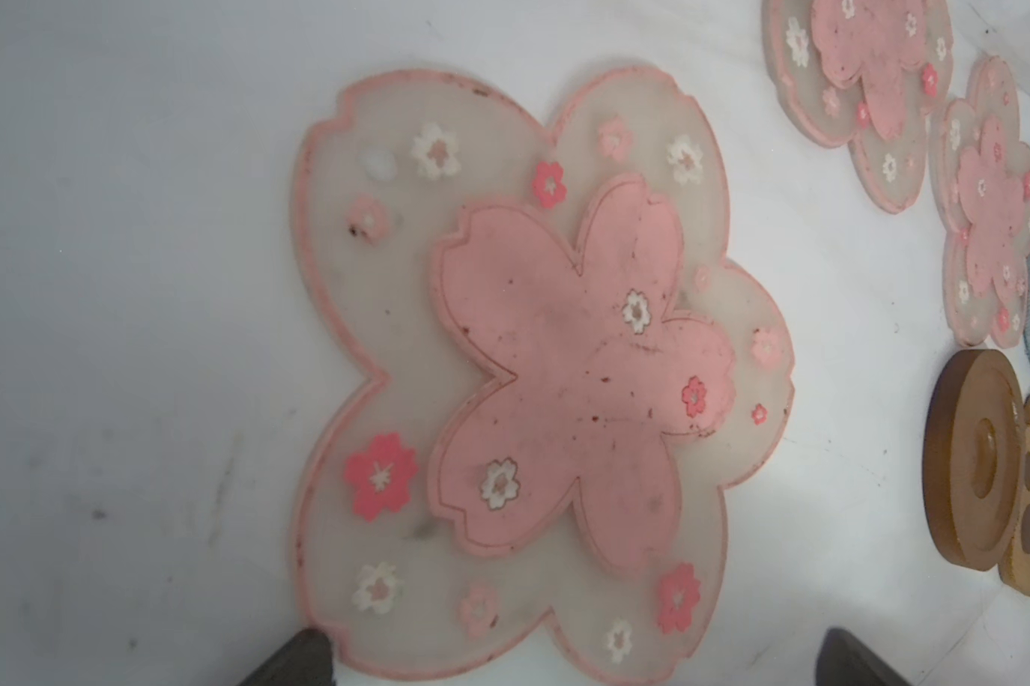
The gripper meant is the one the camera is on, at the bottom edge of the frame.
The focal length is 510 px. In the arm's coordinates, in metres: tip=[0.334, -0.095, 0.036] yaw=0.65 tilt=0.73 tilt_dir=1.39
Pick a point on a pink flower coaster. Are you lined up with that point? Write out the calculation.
Pink flower coaster: pixel (538, 304)
Going straight down, the gripper lands at: (499, 607)
Offset right in the picture ≈ 0.010 m
Offset up in the picture ≈ 0.068 m
Picture right, in the arm's axes = (cos(yaw), sin(yaw)) = (cos(0.65), sin(0.65)) = (0.796, 0.605)
Picture up, in the arm's axes = (-sin(yaw), cos(yaw)) = (-0.605, 0.796)
Move = offset right × picture right + offset up × picture up = 0.010 × (0.796, 0.605) + 0.068 × (-0.605, 0.796) = (-0.033, 0.060) m
Target = tip + move = (0.334, -0.095) + (-0.033, 0.060) = (0.301, -0.035) m
Distance to move = √((-0.033)² + 0.060²) = 0.068 m
Lined up (within 0.02 m)? 0.068 ≥ 0.02, so no
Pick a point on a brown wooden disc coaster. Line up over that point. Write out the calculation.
Brown wooden disc coaster: pixel (973, 451)
Going straight down, the gripper lands at: (499, 607)
Offset right in the picture ≈ 0.268 m
Offset up in the picture ≈ 0.014 m
Picture right, in the arm's axes = (cos(yaw), sin(yaw)) = (cos(0.65), sin(0.65)) = (0.796, 0.605)
Picture up, in the arm's axes = (-sin(yaw), cos(yaw)) = (-0.605, 0.796)
Move = offset right × picture right + offset up × picture up = 0.268 × (0.796, 0.605) + 0.014 × (-0.605, 0.796) = (0.205, 0.173) m
Target = tip + move = (0.334, -0.095) + (0.205, 0.173) = (0.539, 0.078) m
Distance to move = √(0.205² + 0.173²) = 0.268 m
Lined up before the move (within 0.02 m)? 0.268 ≥ 0.02, so no
